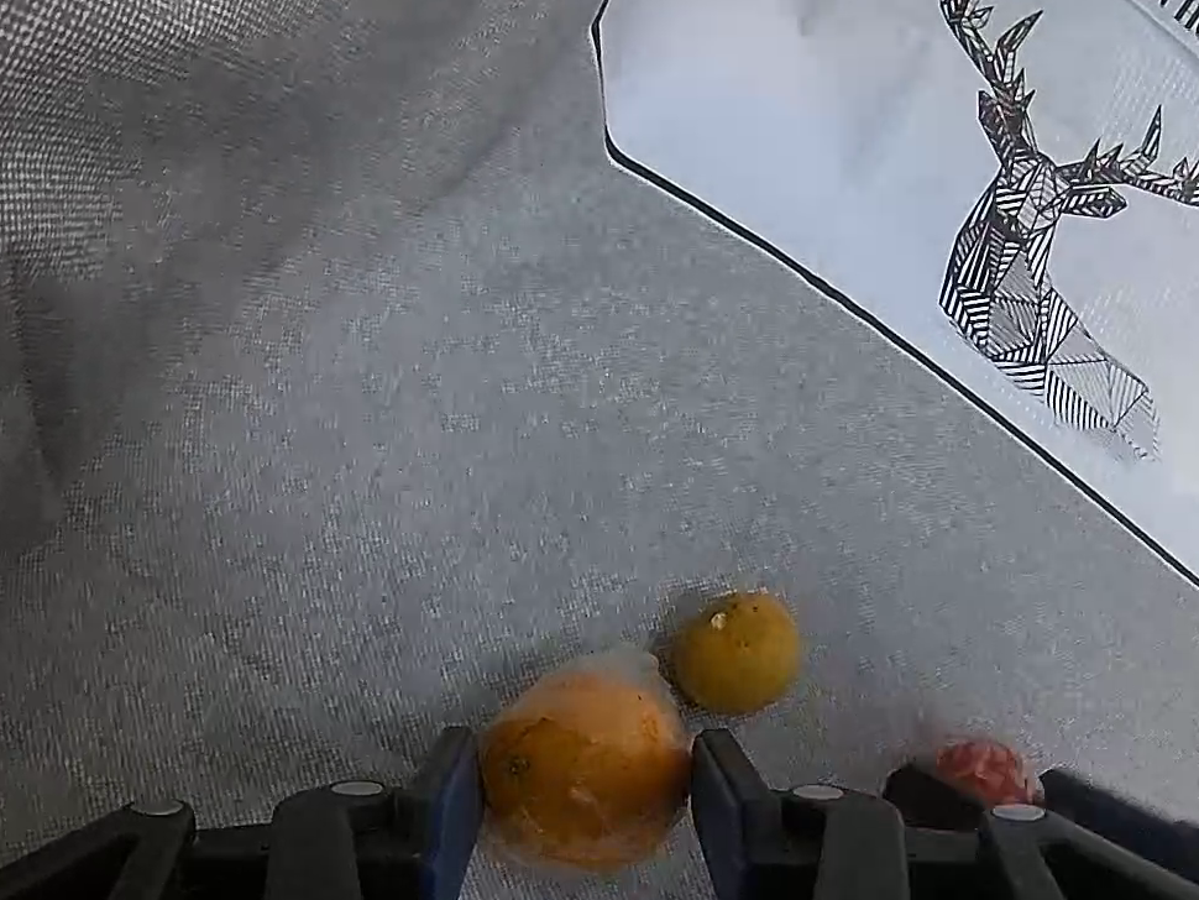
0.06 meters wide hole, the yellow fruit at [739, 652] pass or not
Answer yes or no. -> yes
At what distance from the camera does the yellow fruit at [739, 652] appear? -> Looks like 19.3 centimeters.
